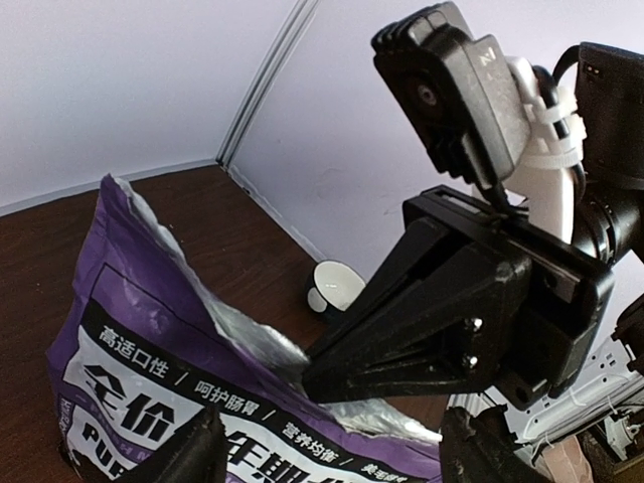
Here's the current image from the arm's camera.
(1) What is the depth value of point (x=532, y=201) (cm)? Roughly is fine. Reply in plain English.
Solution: Point (x=532, y=201) has a depth from the camera of 11 centimetres.
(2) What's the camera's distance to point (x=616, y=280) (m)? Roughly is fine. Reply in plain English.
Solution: Point (x=616, y=280) appears at a camera distance of 0.46 metres.
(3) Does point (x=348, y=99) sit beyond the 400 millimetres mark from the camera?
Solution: yep
